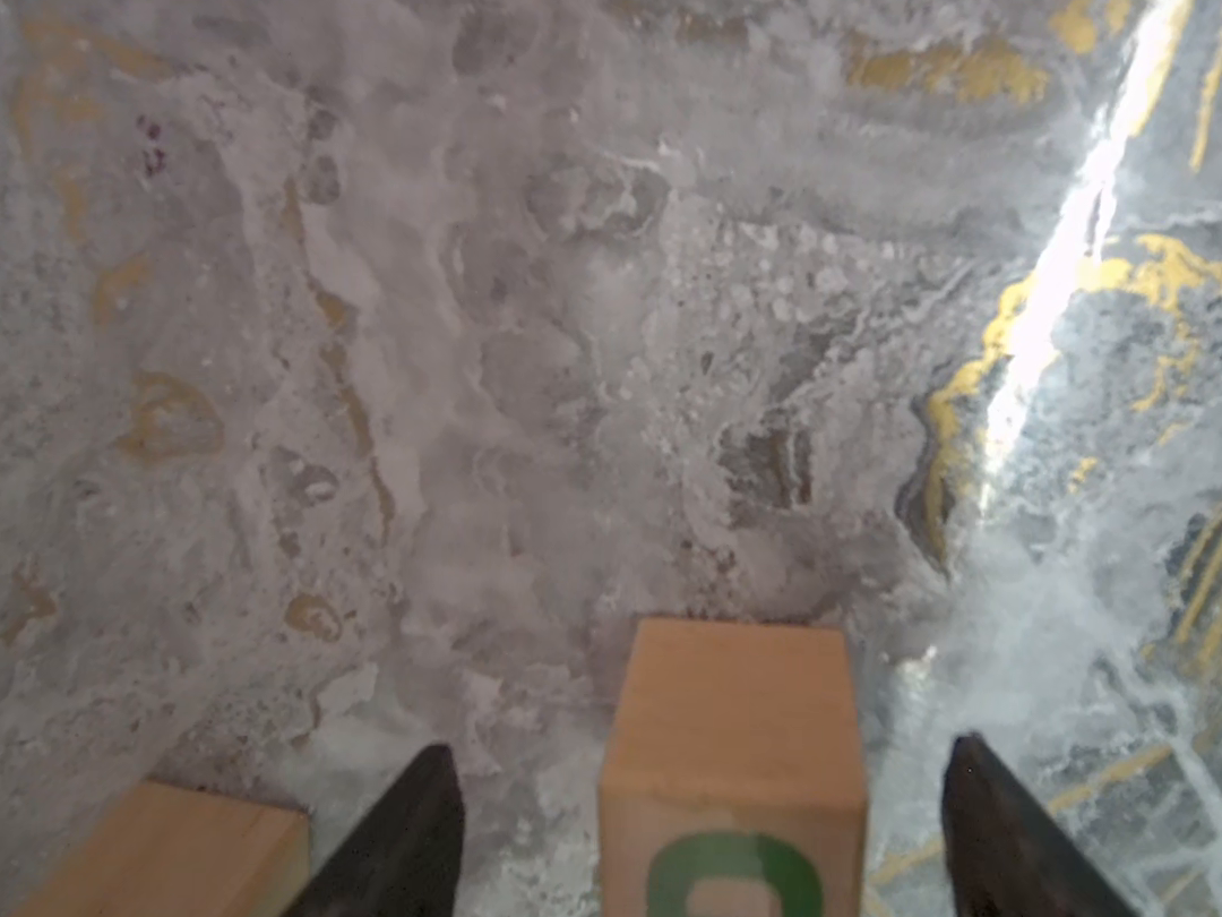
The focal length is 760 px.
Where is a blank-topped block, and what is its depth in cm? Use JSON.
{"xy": [731, 778], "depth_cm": 8.4}
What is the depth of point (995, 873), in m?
0.079
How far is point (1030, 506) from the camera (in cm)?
10.2
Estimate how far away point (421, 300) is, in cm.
10.2
